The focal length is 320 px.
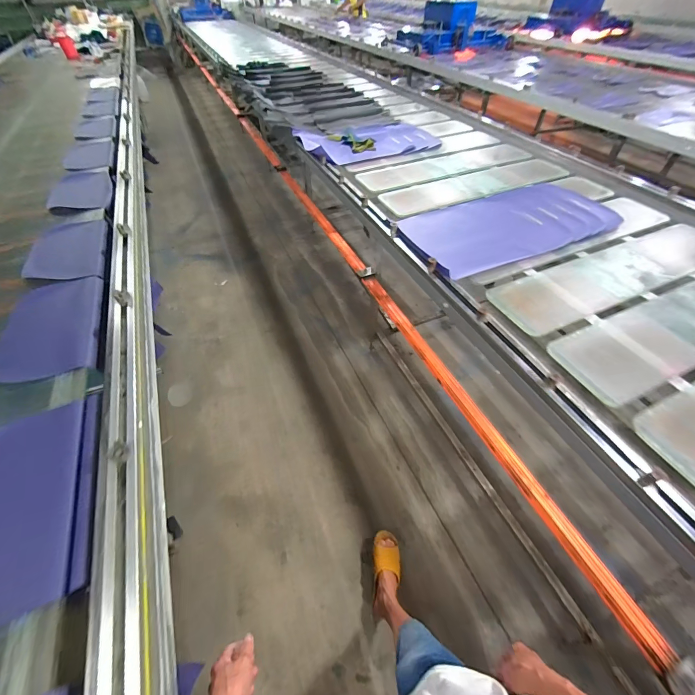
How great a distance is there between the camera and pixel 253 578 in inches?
42.50

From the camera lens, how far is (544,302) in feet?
2.861

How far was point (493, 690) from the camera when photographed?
45.9cm

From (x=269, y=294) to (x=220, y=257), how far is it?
19.44 inches

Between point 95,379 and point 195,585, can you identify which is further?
point 195,585

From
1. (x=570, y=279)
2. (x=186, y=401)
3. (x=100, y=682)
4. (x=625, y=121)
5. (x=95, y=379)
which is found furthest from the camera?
(x=625, y=121)

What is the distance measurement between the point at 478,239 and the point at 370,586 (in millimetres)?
1229

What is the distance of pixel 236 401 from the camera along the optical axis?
58.61 inches

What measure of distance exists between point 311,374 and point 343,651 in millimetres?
1000

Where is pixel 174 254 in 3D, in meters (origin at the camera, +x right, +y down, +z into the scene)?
(-1.107, -0.593, 2.059)

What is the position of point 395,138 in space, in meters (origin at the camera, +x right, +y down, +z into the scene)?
(0.240, -1.042, 1.608)

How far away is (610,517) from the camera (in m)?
1.119

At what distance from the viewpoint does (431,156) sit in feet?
5.024

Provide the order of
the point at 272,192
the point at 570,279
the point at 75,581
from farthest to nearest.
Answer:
the point at 272,192 > the point at 570,279 > the point at 75,581

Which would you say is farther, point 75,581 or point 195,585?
point 195,585

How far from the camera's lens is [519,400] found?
4.584ft

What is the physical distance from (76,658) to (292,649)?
28.64 inches

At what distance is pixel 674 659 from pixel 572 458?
2.339ft

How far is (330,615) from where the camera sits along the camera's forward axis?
1013mm

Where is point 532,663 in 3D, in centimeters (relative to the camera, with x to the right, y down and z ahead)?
(26.9, 45.9, 46.9)

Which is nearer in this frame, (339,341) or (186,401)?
(186,401)

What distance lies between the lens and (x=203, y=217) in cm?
238.4

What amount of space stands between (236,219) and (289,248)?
0.536 meters
